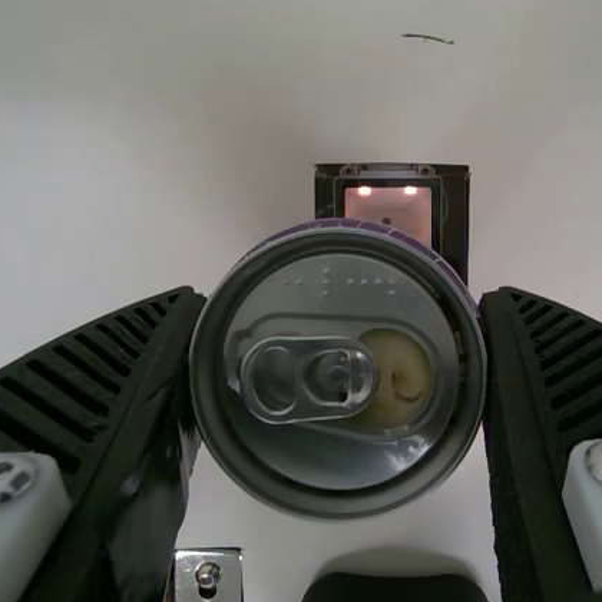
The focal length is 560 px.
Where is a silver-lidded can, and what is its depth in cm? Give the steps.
Pixel: (337, 354)
Endpoints: (338, 220), (338, 518)
Apparent span = 518 - 220 = 298 px
Real span ≈ 5.6 cm
Distance = focal length × real span / apparent span = 560 × 5.6 / 298 = 10.5 cm
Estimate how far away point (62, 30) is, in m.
0.248
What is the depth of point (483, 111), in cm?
25.5
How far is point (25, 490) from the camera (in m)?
0.064
